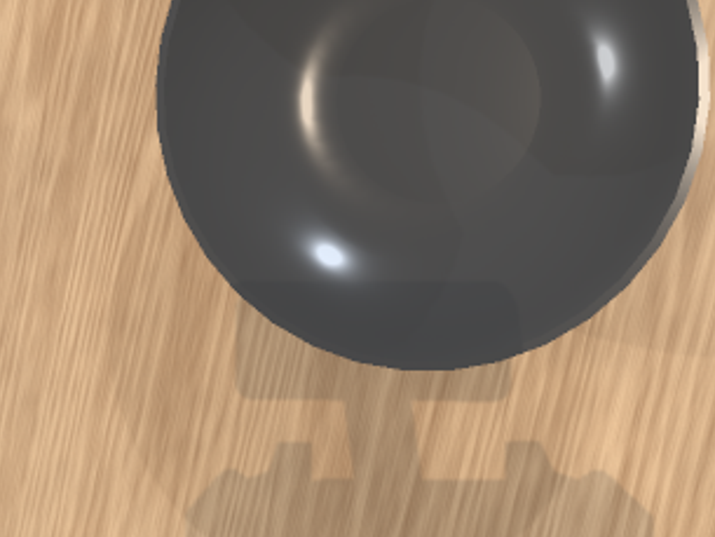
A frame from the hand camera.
The bowl at (x=432, y=90) has a depth from the camera of 36 centimeters.
A string stretched from the bowl at (x=432, y=90) to the point at (x=221, y=528) would measure 18 centimeters.
Looking at the point at (x=669, y=193) and the point at (x=221, y=528), what sits nearer the lens is the point at (x=669, y=193).
Measured point to point, the point at (x=601, y=460) and the point at (x=162, y=191) are 19 centimeters apart.
The point at (x=601, y=460) is at a depth of 37 centimeters.
As the crow flies, the point at (x=692, y=71) to the point at (x=669, y=193) is 4 centimeters.
Of the point at (x=162, y=191) and the point at (x=692, y=71), the one farther from the camera is the point at (x=162, y=191).
